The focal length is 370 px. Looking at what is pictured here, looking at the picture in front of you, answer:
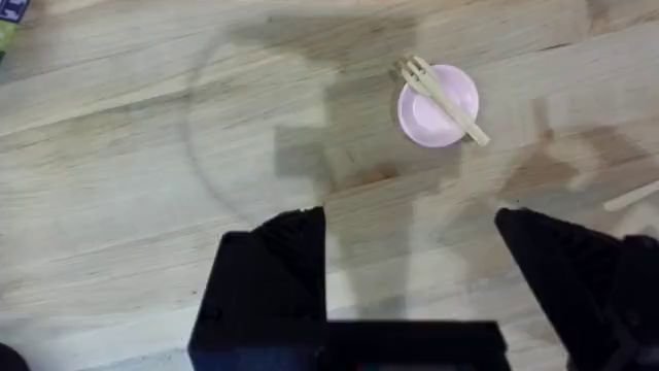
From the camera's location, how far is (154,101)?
14.54 inches

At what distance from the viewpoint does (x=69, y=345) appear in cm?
43.6

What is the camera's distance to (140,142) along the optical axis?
379mm

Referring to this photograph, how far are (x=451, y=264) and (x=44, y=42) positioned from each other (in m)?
0.47

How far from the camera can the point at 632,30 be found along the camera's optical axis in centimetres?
36.5

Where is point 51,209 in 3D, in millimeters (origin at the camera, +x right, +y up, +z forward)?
(-289, -22, 394)

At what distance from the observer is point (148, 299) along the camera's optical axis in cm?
42.4

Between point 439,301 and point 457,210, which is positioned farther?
point 439,301

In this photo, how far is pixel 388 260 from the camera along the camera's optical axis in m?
0.42

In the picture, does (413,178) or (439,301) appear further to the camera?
(439,301)

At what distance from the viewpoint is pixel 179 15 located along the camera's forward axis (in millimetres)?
350

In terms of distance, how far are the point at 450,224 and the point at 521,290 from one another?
0.400 feet

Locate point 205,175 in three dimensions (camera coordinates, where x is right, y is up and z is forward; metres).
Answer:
(-0.126, 0.014, 0.390)

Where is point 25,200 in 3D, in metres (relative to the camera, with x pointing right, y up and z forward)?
(-0.314, -0.012, 0.391)

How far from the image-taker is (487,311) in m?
0.44

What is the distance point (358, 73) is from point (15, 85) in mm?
332

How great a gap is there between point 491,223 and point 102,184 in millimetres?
417

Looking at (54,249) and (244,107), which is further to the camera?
(54,249)

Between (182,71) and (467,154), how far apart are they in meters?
0.30

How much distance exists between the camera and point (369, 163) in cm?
39.2

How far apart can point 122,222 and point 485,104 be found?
0.40 m
